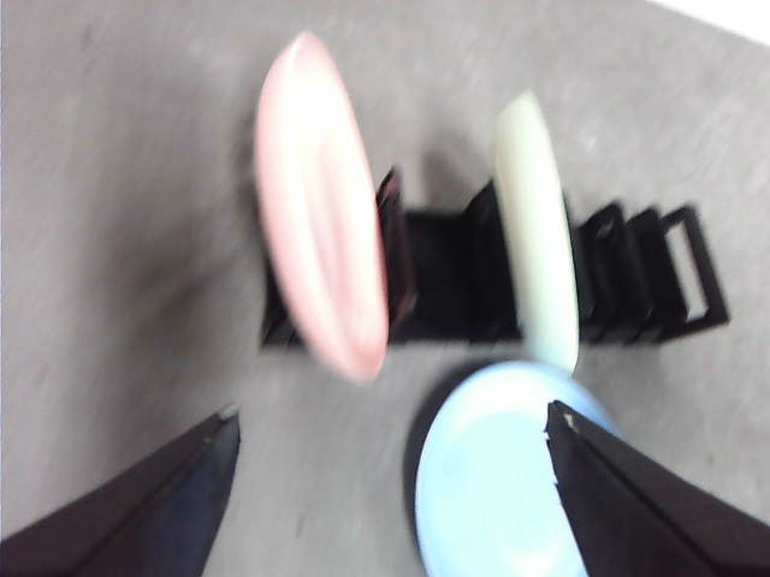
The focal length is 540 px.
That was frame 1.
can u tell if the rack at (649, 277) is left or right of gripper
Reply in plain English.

For the rack at (649, 277), it's right.

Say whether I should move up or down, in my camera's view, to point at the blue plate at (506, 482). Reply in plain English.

I'd say down.

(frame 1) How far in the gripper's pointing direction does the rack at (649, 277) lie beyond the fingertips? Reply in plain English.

Around 36.2 cm to go.

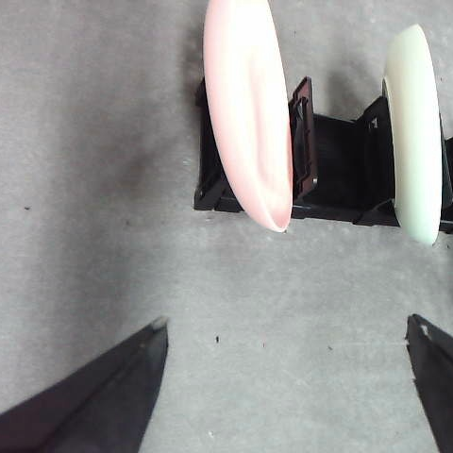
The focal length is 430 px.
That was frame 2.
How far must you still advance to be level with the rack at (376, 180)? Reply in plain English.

The rack at (376, 180): 32.6 cm.

